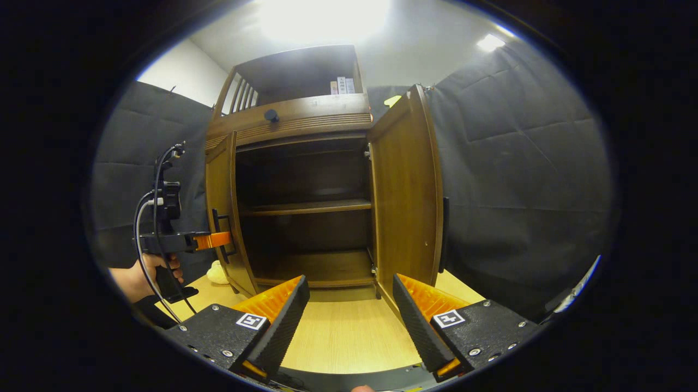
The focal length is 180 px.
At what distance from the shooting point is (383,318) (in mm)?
369

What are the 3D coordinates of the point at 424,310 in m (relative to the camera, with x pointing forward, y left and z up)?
(0.079, -0.045, -0.076)

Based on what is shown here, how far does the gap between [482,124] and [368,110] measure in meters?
0.591

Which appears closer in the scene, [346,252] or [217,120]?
[217,120]

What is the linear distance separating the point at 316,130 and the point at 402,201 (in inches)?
10.98

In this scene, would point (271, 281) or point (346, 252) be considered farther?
point (346, 252)

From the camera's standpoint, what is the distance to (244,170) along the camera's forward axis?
0.585m

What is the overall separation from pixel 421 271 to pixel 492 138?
730 mm

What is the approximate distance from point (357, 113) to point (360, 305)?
2.022 feet

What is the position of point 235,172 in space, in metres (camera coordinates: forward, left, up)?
(0.525, 0.410, 0.114)

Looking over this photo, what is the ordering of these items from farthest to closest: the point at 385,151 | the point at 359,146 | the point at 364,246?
the point at 364,246 → the point at 359,146 → the point at 385,151

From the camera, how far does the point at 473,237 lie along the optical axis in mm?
659

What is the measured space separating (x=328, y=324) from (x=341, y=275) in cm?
18.5

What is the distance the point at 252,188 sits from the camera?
65.1 cm

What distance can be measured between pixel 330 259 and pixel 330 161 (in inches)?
17.24

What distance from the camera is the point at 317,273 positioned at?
0.521 metres

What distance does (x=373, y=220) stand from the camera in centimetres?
44.9

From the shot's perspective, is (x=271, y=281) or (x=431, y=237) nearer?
(x=431, y=237)

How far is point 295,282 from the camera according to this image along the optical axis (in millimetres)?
128

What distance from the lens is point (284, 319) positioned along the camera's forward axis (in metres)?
0.076

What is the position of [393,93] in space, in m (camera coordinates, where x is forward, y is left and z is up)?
(0.999, -0.305, 0.855)

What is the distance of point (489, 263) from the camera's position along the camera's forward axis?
53.8 cm

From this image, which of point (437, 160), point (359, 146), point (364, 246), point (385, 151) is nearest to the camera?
point (437, 160)
